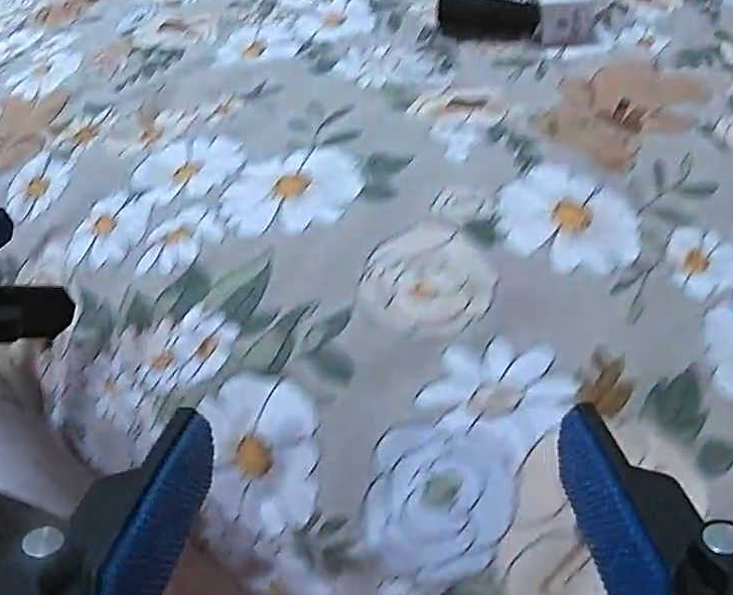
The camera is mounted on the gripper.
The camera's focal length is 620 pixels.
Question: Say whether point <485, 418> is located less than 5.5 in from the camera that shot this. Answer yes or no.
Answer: no

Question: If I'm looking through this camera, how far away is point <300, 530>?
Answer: 10.1 in

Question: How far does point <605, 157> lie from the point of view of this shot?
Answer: 13.8 in

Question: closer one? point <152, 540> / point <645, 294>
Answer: point <152, 540>

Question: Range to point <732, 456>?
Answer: 8.7 in

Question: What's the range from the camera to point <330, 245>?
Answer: 12.2 in

